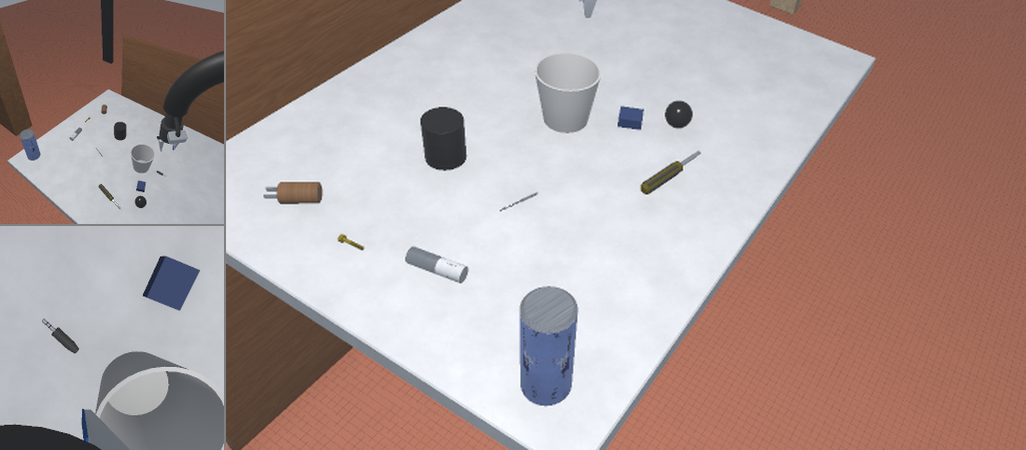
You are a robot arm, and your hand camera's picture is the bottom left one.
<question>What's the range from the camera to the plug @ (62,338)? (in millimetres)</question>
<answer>~258 mm</answer>
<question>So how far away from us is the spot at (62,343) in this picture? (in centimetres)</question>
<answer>~26.0 cm</answer>
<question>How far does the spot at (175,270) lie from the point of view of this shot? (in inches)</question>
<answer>~9.9 in</answer>
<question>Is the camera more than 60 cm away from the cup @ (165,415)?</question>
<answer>Nope</answer>
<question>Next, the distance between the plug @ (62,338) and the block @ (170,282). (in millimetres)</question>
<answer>~97 mm</answer>
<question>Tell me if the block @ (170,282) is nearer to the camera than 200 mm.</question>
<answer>Nope</answer>
